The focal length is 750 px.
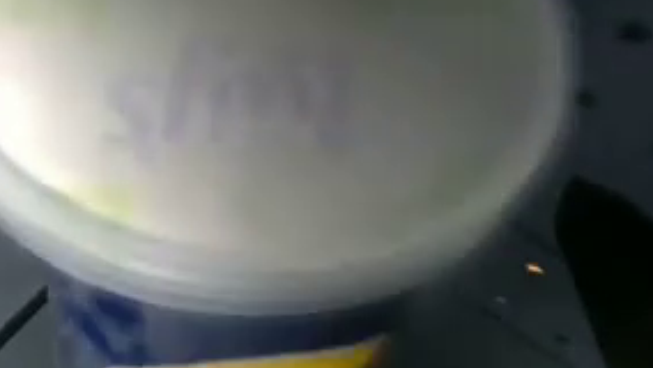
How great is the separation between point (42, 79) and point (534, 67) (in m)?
0.05

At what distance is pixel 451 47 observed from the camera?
8.9cm

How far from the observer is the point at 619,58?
0.20 m

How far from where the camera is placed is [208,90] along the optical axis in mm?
80

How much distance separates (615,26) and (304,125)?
144mm

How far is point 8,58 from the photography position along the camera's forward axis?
0.08 m

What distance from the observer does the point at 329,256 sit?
74mm

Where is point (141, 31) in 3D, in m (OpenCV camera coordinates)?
(-0.020, -0.017, 0.082)

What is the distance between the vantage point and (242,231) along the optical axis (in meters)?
0.07

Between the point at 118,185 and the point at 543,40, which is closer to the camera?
the point at 118,185

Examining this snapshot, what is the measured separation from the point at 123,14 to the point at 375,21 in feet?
0.09

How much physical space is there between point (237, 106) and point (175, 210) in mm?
14

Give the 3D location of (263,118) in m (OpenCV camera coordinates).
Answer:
(-0.007, -0.007, 0.079)

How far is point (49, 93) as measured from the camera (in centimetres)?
7.7

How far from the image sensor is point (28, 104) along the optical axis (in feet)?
0.25

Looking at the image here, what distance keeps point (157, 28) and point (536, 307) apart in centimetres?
22.5

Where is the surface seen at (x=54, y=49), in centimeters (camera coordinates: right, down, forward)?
(-2.9, -1.4, 7.9)

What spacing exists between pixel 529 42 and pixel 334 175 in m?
0.03

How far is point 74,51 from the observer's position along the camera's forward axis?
0.08 metres
